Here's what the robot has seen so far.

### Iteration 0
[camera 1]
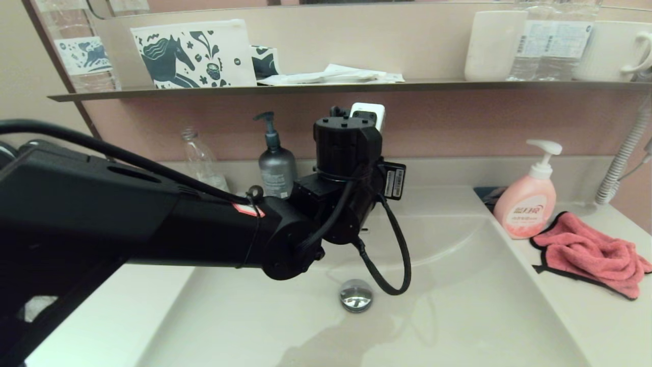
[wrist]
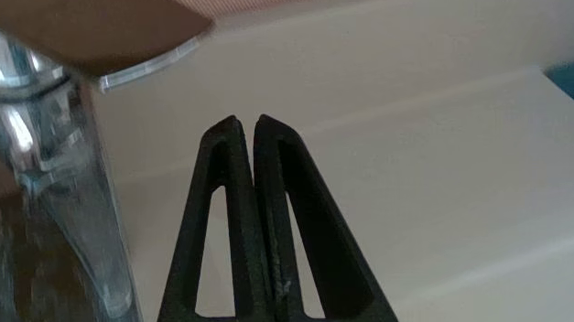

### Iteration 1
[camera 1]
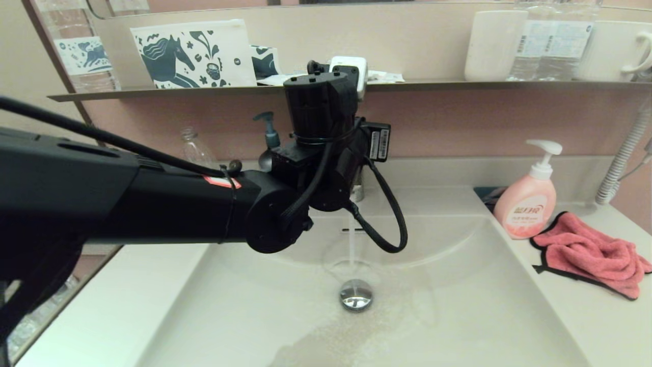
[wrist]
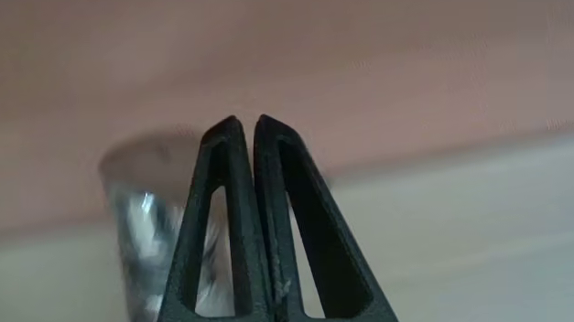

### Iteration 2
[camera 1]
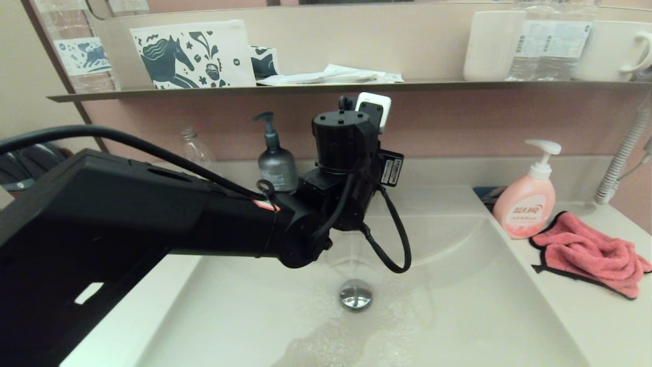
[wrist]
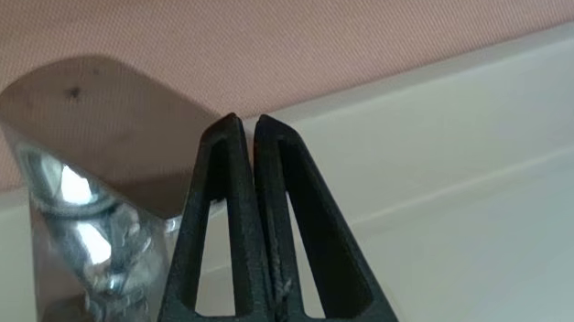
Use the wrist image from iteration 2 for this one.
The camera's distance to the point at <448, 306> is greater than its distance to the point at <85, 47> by 0.056m.
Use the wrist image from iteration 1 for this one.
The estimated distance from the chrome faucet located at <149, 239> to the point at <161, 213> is 0.013m.
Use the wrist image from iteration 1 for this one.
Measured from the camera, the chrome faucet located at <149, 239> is 0.229m away.
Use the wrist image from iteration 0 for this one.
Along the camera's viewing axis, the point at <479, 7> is 0.351m out.
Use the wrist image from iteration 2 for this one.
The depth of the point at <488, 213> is 0.343m.
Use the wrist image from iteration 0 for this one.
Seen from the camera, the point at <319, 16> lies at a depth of 0.313m.
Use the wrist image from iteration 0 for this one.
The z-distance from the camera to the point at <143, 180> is 0.330m.
